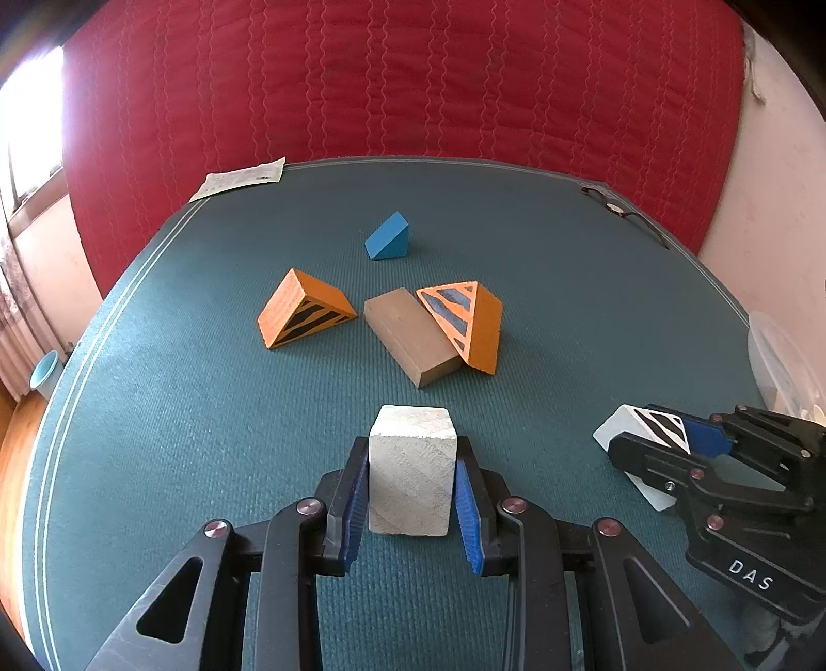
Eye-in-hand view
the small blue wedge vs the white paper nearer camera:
small blue wedge
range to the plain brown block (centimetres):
16.1
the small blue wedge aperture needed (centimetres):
3.6
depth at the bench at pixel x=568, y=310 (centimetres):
20.8
